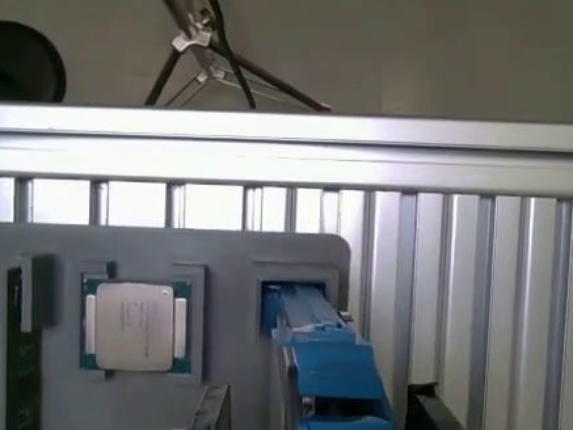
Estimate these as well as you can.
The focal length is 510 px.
Of point (97, 154) and point (139, 60), which has the smaller depth? Answer: Point (97, 154).
Judging by depth only, is point (337, 95) nearer to the viewer than point (87, 157)? Answer: No.
What's the distance from my viewpoint to point (25, 215) in cm? Round it. Don't use digits. Answer: Twenty-six centimetres.
What distance separates point (547, 109) from the camera in cm? Round it. Don't use digits. Answer: One hundred nine centimetres.
